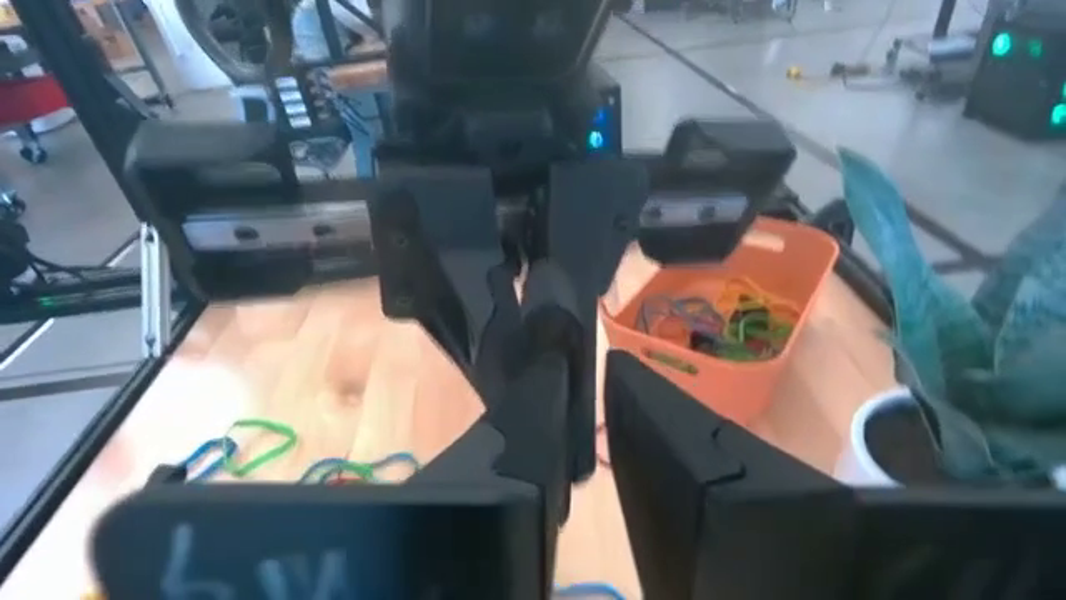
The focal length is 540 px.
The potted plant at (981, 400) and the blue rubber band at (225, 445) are 20.4 inches apart.
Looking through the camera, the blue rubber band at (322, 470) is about 16.8 inches away.
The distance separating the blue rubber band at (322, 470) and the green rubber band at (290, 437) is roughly 2.1 inches.
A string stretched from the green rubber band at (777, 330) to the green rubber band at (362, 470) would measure 14.7 inches.
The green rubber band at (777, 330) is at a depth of 19.0 inches.
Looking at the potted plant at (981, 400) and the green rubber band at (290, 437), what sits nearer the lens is the potted plant.
